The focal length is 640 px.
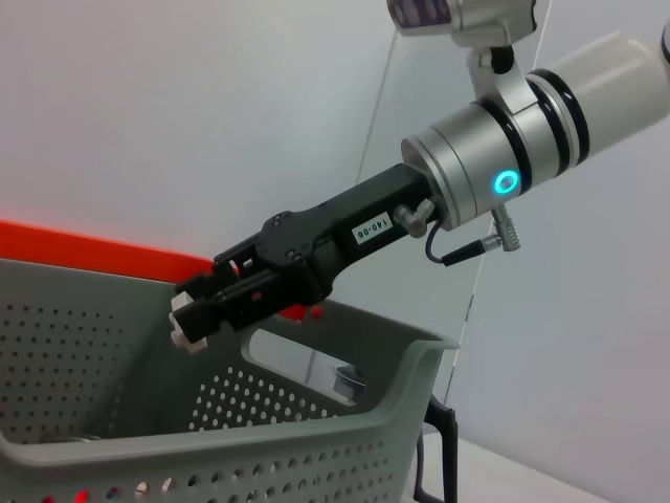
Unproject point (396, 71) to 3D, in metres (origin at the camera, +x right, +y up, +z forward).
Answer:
(0.071, 0.195, 0.676)

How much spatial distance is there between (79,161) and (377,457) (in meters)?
0.278

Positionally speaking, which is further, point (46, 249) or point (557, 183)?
point (557, 183)

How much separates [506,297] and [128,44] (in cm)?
68.0

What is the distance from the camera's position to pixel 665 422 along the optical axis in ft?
2.676

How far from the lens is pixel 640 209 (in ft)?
2.824

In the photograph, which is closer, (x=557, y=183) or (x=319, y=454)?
(x=319, y=454)

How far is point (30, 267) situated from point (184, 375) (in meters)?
0.141

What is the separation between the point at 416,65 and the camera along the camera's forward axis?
701 millimetres

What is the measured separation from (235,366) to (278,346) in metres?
0.147

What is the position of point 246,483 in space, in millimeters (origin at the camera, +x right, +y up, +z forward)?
(-30, -84, 236)

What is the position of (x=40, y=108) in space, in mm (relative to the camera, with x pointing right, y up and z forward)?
(-182, 93, 407)

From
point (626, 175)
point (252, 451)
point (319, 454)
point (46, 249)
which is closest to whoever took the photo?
point (252, 451)

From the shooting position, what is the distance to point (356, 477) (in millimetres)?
302

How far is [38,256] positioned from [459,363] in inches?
27.72

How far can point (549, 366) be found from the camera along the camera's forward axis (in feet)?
2.971

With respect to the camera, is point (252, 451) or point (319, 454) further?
point (319, 454)

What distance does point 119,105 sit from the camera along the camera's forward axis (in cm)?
44.7

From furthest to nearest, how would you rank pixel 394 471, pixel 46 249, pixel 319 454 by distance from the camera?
pixel 46 249
pixel 394 471
pixel 319 454

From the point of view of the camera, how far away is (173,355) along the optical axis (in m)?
0.493

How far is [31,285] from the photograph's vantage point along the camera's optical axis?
0.418 meters

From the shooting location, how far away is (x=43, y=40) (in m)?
0.399

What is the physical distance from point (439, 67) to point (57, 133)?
0.462m
